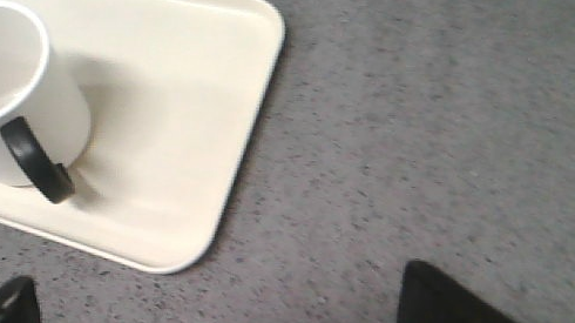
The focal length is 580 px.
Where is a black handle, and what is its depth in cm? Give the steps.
Pixel: (49, 176)
Opposite edges: (6, 123), (66, 197)
Span in the image = sqrt((66 - 6)**2 + (197 - 123)**2) = 95 px
True span ~ 5.6 cm
Distance = focal length * true span / span in the image = 580 * 5.6 / 95 = 34.2 cm
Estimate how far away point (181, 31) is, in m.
0.444
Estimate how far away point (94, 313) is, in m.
0.348
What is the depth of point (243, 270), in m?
0.347
